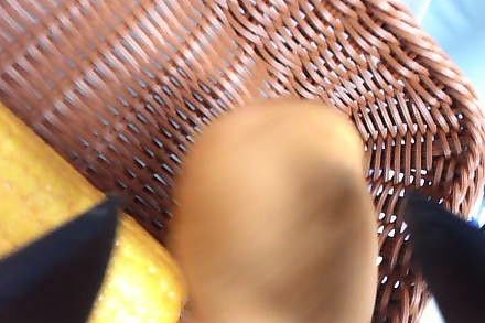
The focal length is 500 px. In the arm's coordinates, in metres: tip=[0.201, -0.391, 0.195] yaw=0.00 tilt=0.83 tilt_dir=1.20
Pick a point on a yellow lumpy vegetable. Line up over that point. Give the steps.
Yellow lumpy vegetable: at (1, 184)
Going straight down, the gripper lands at: (210, 236)
Gap right in the image ≈ -0.070 m
Gap up in the image ≈ 0.016 m
Image right, in the arm's axes = (cos(yaw), sin(yaw)) = (cos(0.00), sin(0.00)) = (1.000, 0.000)
Image up, in the arm's axes = (-sin(yaw), cos(yaw)) = (0.000, 1.000)
Move = gap right × image right + gap up × image up = -0.070 × (1.000, 0.000) + 0.016 × (0.000, 1.000) = (-0.070, 0.016) m
Target = tip + move = (0.201, -0.391) + (-0.070, 0.016) = (0.131, -0.375) m
Length of the move = √((-0.070)² + 0.016²) = 0.072 m
Lined up before the move (within 0.02 m)? 0.072 ≥ 0.02, so no
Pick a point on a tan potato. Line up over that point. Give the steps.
Tan potato: at (278, 238)
Going straight down, the gripper lands at: (210, 236)
Gap right in the image ≈ 0.020 m
Gap up in the image ≈ -0.002 m
Image right, in the arm's axes = (cos(yaw), sin(yaw)) = (cos(0.00), sin(0.00)) = (1.000, 0.000)
Image up, in the arm's axes = (-sin(yaw), cos(yaw)) = (0.000, 1.000)
Move = gap right × image right + gap up × image up = 0.020 × (1.000, 0.000) + (-0.002) × (0.000, 1.000) = (0.020, -0.002) m
Target = tip + move = (0.201, -0.391) + (0.020, -0.002) = (0.221, -0.393) m
Length of the move = √(0.020² + (-0.002)²) = 0.02010 m
Lined up before the move (within 0.02 m)? 0.02010 ≥ 0.02, so no
